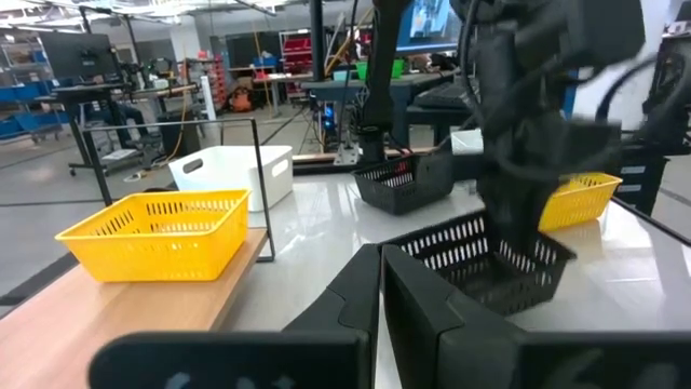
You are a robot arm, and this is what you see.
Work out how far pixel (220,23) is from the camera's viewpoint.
Looks like 139.2 in.
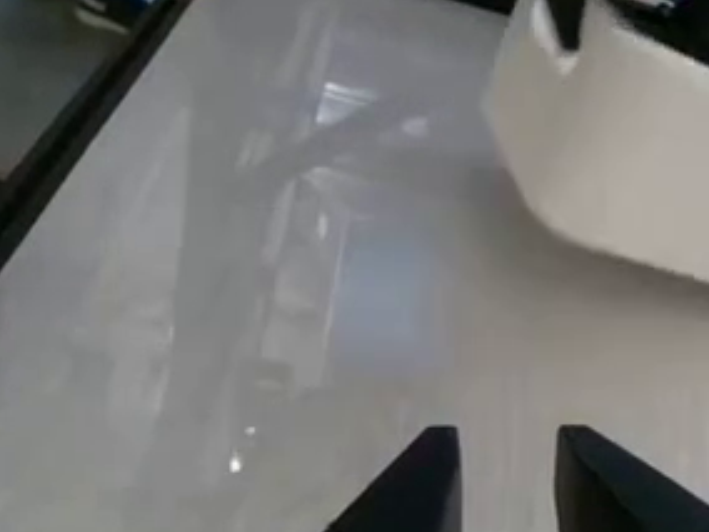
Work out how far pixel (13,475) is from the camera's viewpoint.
Looks like 9.3 in.
